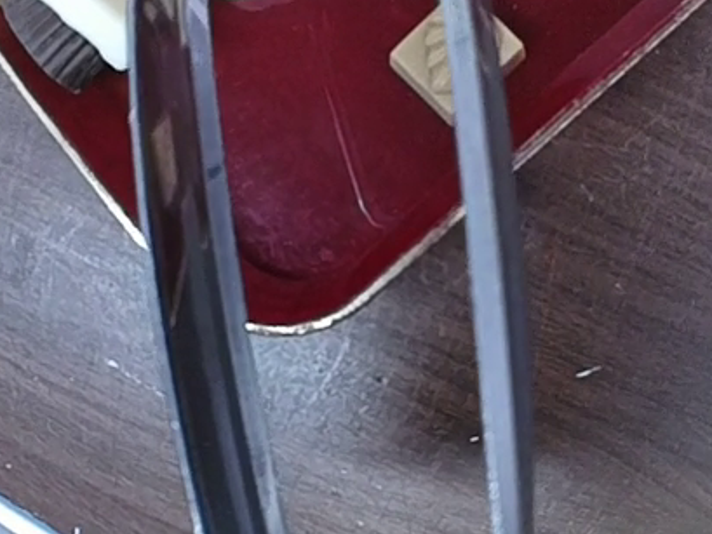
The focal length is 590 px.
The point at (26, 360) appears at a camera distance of 161 millimeters.
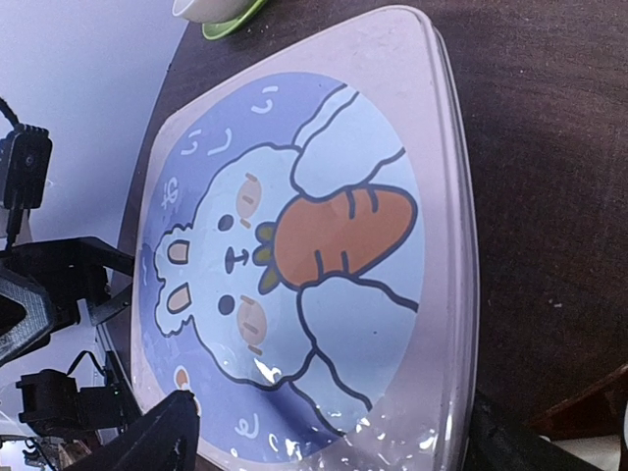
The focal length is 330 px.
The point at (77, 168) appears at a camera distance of 426 millimeters.
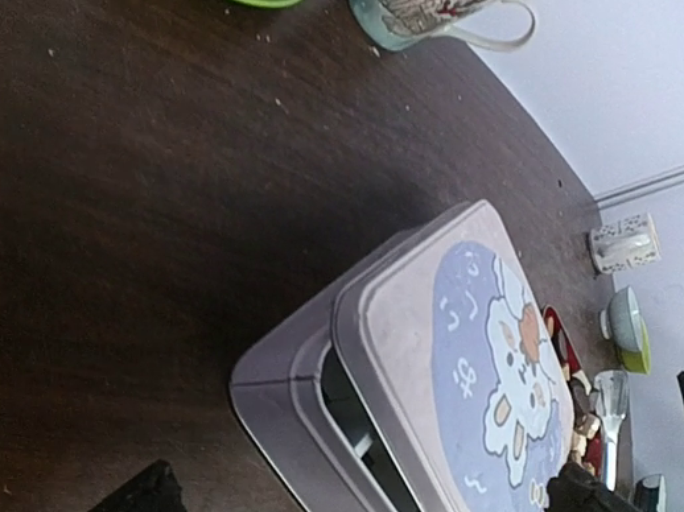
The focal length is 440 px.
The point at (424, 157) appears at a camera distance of 351 millimeters.
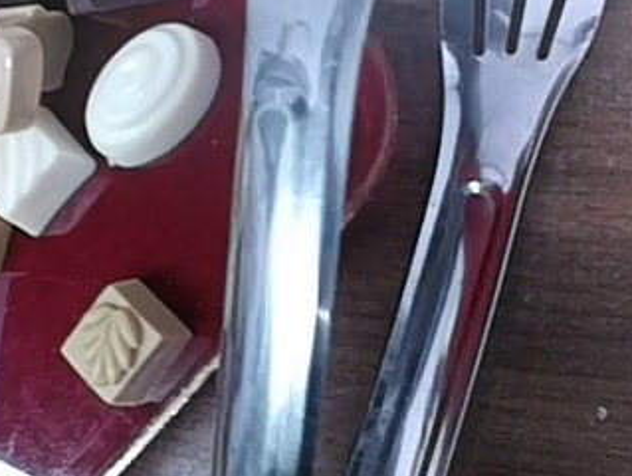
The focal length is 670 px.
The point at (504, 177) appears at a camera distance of 141 millimeters.
